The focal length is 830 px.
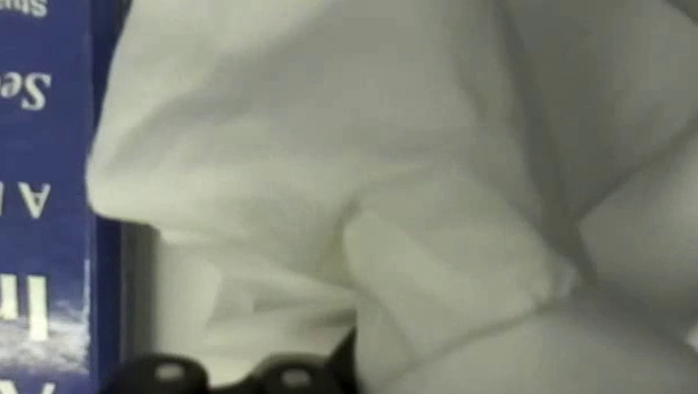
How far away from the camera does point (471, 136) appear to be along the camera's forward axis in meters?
0.142

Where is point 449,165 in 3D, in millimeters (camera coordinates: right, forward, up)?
(16, 141, 5)

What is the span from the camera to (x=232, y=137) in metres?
0.148

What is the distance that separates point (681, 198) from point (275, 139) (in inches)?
4.96

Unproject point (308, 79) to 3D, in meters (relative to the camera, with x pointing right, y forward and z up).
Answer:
(-0.007, 0.147, 0.020)

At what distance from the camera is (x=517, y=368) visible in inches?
4.71

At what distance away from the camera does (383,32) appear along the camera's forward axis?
145 millimetres

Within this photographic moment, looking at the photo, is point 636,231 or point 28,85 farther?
point 636,231

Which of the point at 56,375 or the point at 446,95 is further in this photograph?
the point at 56,375

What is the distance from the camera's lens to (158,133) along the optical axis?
5.98 inches

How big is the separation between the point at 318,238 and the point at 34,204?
0.218 feet

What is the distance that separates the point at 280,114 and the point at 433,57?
28 mm

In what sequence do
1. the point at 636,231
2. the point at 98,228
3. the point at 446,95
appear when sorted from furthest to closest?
the point at 636,231, the point at 98,228, the point at 446,95

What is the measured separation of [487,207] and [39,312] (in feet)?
0.336

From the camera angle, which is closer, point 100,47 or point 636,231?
point 100,47

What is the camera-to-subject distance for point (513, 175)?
141mm

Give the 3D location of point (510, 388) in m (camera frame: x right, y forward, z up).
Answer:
(0.022, 0.117, -0.027)

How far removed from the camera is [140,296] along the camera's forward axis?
0.208 meters

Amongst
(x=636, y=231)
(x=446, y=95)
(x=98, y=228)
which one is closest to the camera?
(x=446, y=95)

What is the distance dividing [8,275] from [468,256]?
0.103 m

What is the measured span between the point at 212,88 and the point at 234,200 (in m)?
0.021

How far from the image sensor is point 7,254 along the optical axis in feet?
0.571

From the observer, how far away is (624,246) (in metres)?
0.230
